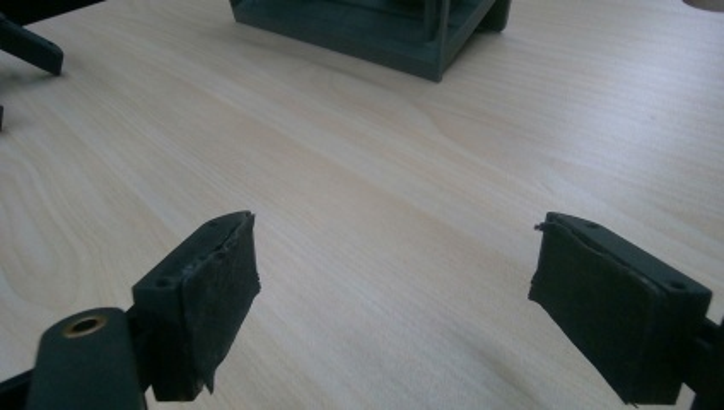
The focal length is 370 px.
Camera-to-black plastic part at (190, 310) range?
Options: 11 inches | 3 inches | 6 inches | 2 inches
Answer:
3 inches
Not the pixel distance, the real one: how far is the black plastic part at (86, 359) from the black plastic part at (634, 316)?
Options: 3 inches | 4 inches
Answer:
4 inches
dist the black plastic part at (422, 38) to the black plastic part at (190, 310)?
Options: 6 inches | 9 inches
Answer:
9 inches
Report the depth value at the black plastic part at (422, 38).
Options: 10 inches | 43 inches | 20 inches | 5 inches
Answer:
10 inches
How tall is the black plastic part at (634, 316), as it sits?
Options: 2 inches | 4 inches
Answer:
2 inches
